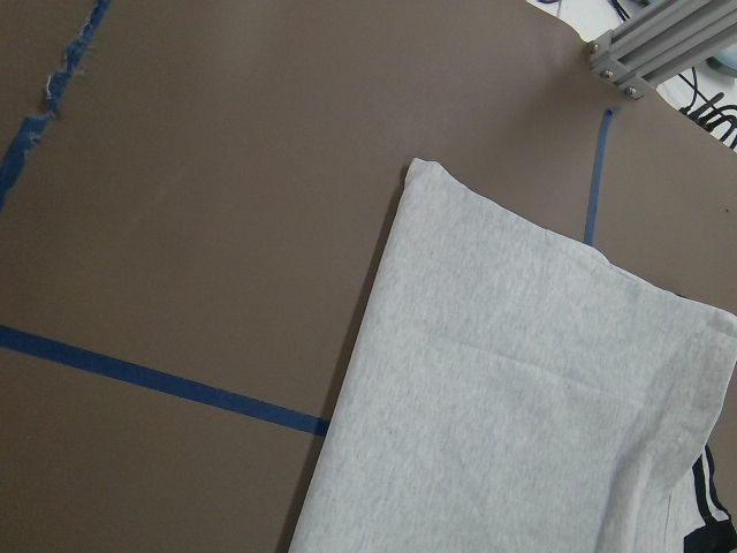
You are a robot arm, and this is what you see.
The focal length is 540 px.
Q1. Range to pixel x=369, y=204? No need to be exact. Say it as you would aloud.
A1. Thirty-seven centimetres.

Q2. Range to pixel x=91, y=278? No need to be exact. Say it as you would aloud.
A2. Twenty-nine centimetres.

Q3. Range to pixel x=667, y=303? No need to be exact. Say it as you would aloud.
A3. Forty-nine centimetres.

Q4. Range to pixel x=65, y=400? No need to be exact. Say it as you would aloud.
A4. Twenty-seven centimetres.

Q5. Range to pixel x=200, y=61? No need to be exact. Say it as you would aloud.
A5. Thirty-four centimetres.

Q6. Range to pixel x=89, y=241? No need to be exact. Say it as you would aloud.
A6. Twenty-nine centimetres.

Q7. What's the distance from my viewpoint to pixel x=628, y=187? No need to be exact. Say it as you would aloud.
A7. Fifty centimetres.

